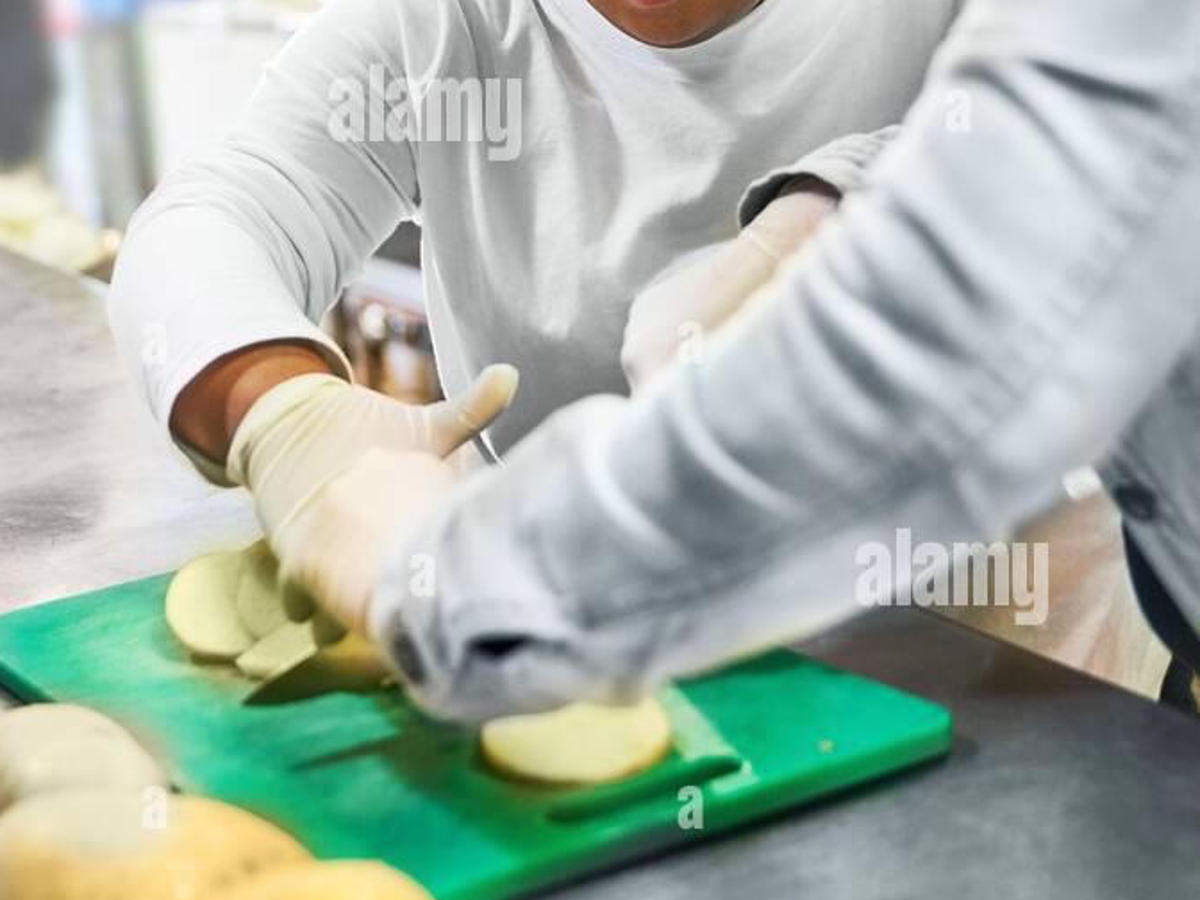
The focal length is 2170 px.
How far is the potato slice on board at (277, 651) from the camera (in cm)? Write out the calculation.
Edges: (239, 673), (315, 626)
Physical span ≈ 4.4 cm
Span in the image = √((315 - 239)² + (673 - 626)²) = 89 px
Distance from the camera = focal length · physical span / span in the image = 2170 · 4.4 / 89 = 107.3 cm
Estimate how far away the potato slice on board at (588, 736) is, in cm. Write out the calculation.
Edges: (483, 757), (673, 734)
Physical span ≈ 8.2 cm
Span in the image = √((673 - 483)² + (757 - 734)²) = 191 px
Distance from the camera = focal length · physical span / span in the image = 2170 · 8.2 / 191 = 93.2 cm
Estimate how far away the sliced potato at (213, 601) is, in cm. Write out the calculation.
Edges: (216, 550), (215, 666)
Physical span ≈ 6.1 cm
Span in the image = √((216 - 215)² + (666 - 550)²) = 116 px
Distance from the camera = focal length · physical span / span in the image = 2170 · 6.1 / 116 = 114.1 cm
